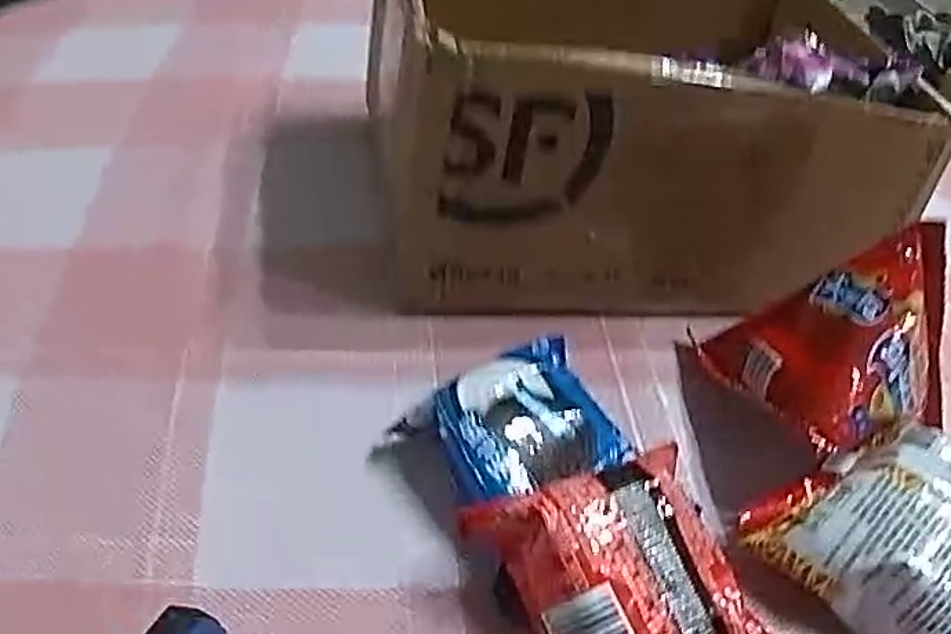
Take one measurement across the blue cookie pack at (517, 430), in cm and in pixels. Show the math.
Physical size ≈ 4.8 cm
Endpoints: (447, 463), (591, 396)
Size in the image = √((591 − 447)² + (463 − 396)²) = 159 px
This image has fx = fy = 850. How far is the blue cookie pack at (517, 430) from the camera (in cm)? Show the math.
Distance from the camera = focal length × physical size ÷ size in the image = 850 × 4.8 ÷ 159 = 25.7 cm
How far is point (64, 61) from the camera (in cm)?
41.8
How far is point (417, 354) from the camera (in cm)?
30.6
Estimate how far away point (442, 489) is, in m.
0.263
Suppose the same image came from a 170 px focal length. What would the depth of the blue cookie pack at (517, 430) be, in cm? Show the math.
Distance from the camera = focal length × physical size ÷ size in the image = 170 × 4.8 ÷ 159 = 5.1 cm
